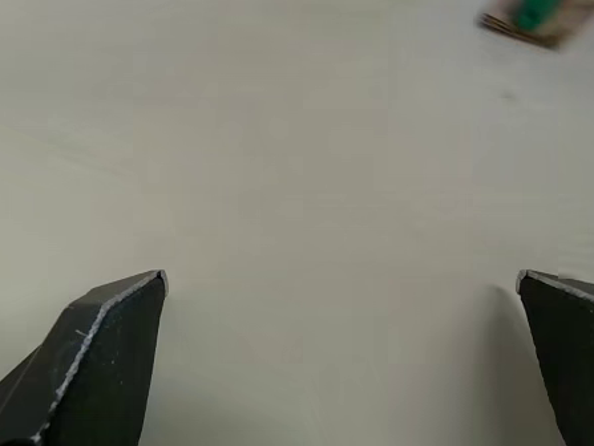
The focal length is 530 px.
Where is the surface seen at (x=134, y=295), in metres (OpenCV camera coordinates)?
(-0.027, 0.012, 0.087)

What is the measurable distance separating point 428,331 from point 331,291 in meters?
0.021

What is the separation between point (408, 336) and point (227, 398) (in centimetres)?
3.7

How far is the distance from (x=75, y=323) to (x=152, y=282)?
2.7 centimetres

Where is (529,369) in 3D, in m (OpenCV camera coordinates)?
(0.045, 0.028, 0.099)

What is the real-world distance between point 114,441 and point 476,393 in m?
0.063

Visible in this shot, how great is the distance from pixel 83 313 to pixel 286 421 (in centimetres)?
4.0

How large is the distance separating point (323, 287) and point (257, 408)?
0.096ft

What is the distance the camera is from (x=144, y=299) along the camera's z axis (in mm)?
92

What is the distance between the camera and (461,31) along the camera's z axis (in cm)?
17.2

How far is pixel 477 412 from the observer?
0.093m

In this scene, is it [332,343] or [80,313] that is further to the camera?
[332,343]

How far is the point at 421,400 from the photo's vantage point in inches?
3.75

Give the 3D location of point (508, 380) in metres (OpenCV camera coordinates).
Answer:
(0.040, 0.030, 0.097)

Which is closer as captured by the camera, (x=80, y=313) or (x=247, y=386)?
(x=80, y=313)

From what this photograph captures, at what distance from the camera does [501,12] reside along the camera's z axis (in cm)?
17.5

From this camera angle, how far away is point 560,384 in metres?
0.082

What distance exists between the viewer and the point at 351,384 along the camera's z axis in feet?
0.316

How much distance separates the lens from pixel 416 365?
0.100 meters

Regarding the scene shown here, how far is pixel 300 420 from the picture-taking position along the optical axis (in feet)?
0.299

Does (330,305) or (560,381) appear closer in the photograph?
(560,381)
